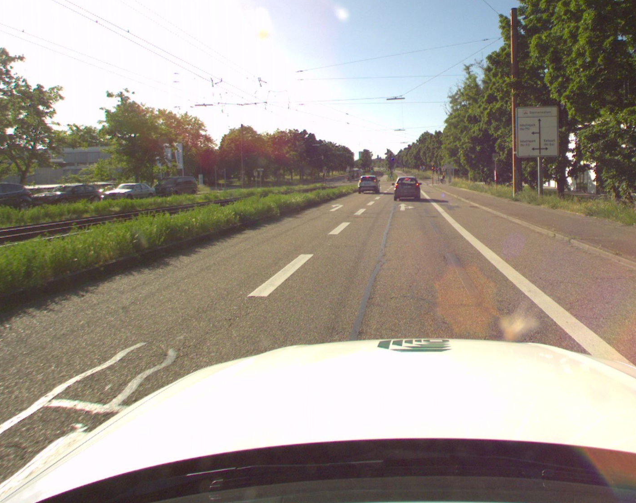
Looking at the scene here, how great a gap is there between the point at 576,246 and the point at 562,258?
1.51 m

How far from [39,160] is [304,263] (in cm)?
3766

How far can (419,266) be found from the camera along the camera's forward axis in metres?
7.14

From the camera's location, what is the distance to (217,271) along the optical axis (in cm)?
770

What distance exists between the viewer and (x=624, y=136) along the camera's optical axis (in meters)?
14.3

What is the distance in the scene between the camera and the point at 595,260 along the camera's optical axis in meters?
6.96

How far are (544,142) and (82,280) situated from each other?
65.9 ft

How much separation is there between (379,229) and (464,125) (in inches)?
1257

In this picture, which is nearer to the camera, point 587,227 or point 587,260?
point 587,260

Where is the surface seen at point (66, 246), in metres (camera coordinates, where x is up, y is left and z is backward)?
(0.16, 3.65, -7.60)

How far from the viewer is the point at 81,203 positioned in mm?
20827

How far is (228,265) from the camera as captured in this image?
8.08m

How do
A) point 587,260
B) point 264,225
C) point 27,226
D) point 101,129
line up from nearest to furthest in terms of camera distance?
point 587,260 < point 264,225 < point 27,226 < point 101,129

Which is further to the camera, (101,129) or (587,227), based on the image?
(101,129)

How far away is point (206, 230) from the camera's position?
38.4 feet

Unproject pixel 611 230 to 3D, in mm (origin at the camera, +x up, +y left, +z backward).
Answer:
(400, -7269, -9745)

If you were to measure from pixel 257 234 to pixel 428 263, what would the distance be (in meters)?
5.75

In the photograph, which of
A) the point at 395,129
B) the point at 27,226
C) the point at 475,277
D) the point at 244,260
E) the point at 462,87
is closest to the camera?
the point at 475,277

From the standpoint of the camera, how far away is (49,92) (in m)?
40.4

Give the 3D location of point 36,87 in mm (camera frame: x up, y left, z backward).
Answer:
(11577, 19171, -33800)

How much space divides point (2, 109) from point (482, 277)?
37.5 meters

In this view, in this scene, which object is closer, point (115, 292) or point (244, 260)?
point (115, 292)

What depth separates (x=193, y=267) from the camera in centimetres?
808
